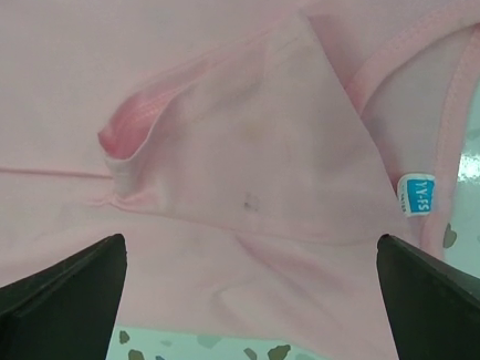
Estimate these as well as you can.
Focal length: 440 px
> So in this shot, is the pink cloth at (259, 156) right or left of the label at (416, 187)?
left
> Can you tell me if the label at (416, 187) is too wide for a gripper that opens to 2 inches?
no
